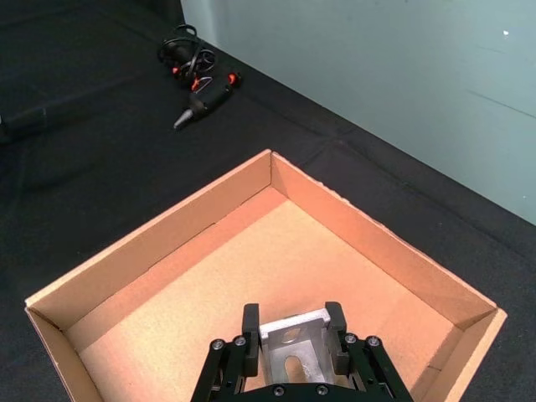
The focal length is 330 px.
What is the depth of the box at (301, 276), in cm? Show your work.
Physical size: about 24.6 cm
Opposite edges: (62, 276), (456, 276)
Size in pixels = 456 - 62 = 394 px
Distance from the camera = focal length * physical size / size in pixels = 330 * 24.6 / 394 = 20.6 cm
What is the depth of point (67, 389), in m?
0.163
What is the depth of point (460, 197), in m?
0.302
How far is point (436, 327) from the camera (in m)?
0.223
